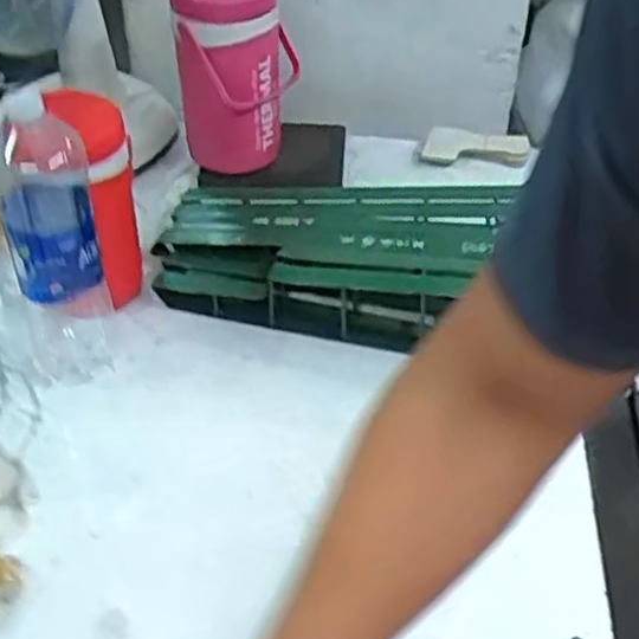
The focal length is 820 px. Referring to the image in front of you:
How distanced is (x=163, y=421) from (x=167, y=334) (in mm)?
145

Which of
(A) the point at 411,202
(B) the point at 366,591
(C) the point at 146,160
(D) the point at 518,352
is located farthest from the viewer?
(C) the point at 146,160

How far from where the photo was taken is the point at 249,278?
0.946 metres

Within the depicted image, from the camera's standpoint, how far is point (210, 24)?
39.09 inches

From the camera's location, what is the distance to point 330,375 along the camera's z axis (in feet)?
2.932

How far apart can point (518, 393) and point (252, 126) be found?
80.1 centimetres

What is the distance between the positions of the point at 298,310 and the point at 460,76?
1.888 ft

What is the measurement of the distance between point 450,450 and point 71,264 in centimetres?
50.3

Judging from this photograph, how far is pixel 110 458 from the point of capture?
2.676 ft

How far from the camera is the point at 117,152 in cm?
84.2

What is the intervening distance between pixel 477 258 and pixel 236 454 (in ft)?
1.109

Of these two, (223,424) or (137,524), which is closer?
(137,524)

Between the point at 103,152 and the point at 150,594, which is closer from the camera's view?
the point at 150,594

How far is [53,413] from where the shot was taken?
85.7 centimetres

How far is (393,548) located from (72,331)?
598mm

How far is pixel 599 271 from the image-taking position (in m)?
0.298

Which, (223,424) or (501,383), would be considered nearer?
(501,383)

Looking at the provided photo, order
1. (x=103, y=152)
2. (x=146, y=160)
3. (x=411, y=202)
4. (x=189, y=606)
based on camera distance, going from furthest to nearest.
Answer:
(x=146, y=160) → (x=411, y=202) → (x=103, y=152) → (x=189, y=606)

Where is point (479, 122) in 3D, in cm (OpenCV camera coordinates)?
(27.0, -33.2, 138.6)

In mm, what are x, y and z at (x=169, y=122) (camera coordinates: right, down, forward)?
(-233, -306, 1286)

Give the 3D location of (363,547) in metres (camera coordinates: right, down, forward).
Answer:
(0.022, 0.113, 0.407)

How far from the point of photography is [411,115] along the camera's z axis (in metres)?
1.333

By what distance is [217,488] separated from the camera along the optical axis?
0.799 metres
